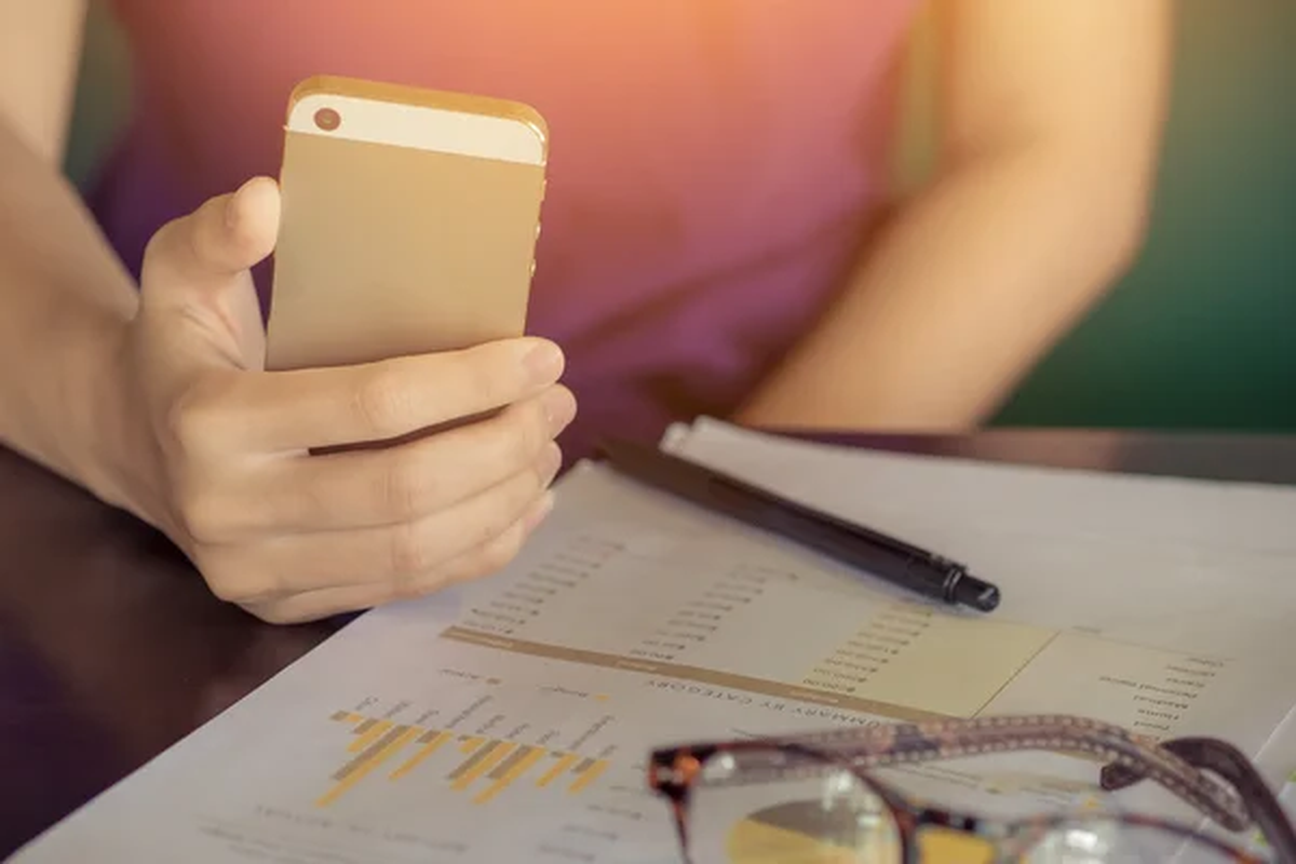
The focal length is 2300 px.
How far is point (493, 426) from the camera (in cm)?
49.7
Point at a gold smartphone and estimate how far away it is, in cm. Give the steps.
Position in the image: (402, 223)
Edge pixels: (292, 368), (495, 100)
Size in the image = √((495 - 292)² + (368 - 100)²) = 336 px
Real size ≈ 7.3 cm
Distance from the camera = focal length × real size / size in the image = 2300 × 7.3 / 336 = 50.0 cm
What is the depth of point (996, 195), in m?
0.736
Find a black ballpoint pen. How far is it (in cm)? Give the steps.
Position in the image: (806, 528)
Edge pixels: (603, 446), (996, 601)
Size in the image = √((996 - 603)² + (601 - 446)²) = 422 px
Real size ≈ 10.0 cm
Distance from the camera = focal length × real size / size in the image = 2300 × 10.0 / 422 = 54.5 cm
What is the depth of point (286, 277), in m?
0.499
